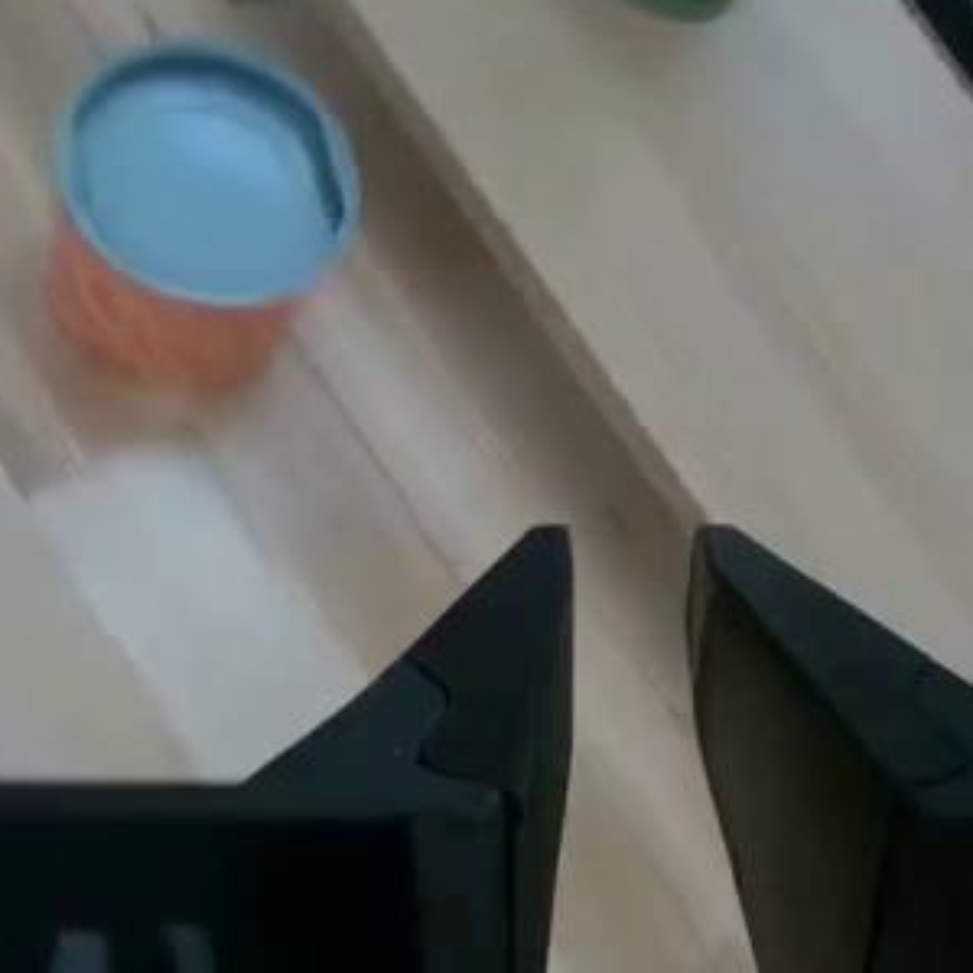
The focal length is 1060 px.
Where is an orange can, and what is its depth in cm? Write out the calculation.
Location: (203, 144)
Edges: (94, 350), (277, 69)
Size in the image = sqrt((277 - 94)^2 + (350 - 69)^2) = 335 px
True size ≈ 7.8 cm
Distance from the camera = focal length * true size / size in the image = 1060 * 7.8 / 335 = 24.7 cm
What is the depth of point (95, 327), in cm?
24.3
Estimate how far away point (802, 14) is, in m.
0.346
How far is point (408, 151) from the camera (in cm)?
32.4
